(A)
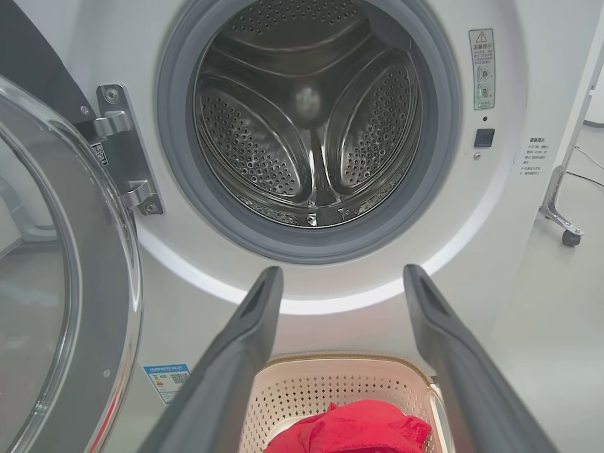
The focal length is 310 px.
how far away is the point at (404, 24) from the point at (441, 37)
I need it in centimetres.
4.0
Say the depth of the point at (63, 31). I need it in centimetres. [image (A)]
27.3
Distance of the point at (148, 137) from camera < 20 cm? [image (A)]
nope
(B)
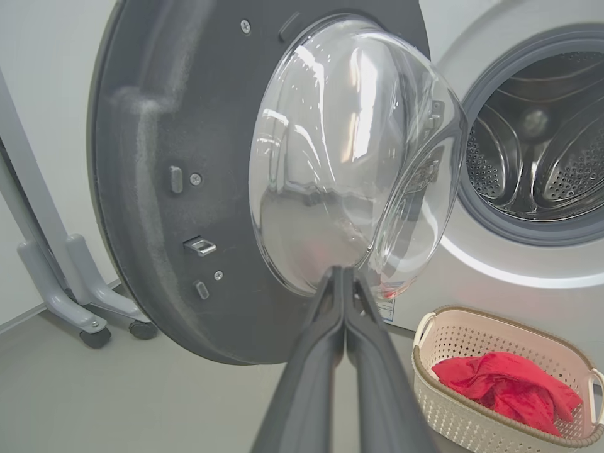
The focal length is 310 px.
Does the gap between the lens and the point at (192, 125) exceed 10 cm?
yep
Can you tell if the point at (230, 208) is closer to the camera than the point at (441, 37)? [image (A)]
nope
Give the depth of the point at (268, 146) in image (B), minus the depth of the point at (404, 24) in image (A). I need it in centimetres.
-4.2
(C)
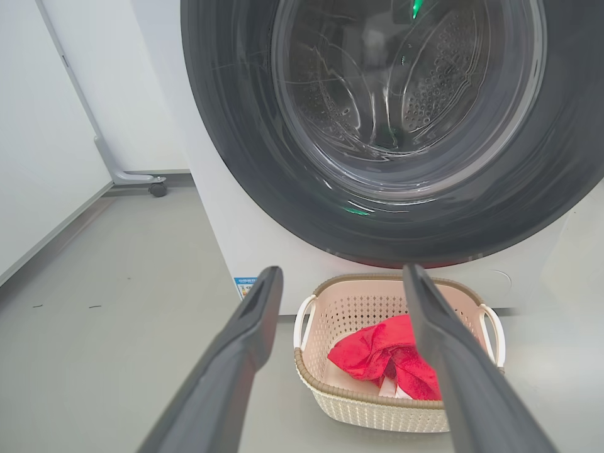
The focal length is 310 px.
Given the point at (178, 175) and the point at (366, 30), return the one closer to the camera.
point at (366, 30)
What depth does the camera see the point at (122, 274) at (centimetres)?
81.7
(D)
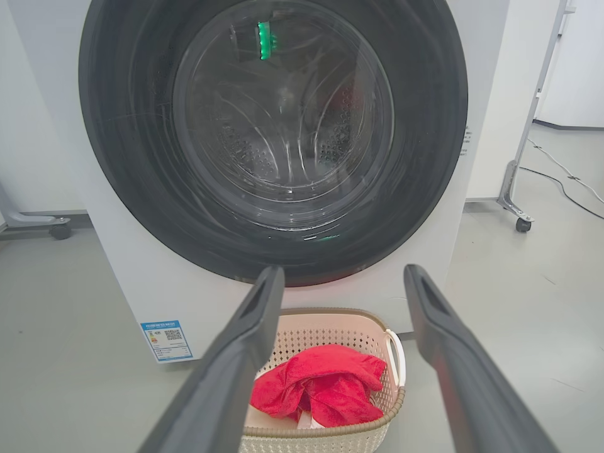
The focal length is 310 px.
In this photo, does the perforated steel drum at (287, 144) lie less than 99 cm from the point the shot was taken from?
yep
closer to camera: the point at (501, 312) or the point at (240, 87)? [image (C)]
point at (240, 87)
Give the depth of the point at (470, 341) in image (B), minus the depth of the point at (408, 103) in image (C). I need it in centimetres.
18.4
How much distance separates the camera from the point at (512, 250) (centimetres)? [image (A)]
38.6
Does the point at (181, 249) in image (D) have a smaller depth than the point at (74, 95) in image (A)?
nope
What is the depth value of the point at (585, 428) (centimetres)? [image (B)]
37.4
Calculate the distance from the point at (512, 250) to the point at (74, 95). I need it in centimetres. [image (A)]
49.5
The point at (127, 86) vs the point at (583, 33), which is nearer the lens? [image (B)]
point at (127, 86)
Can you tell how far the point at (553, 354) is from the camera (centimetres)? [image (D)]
58.8
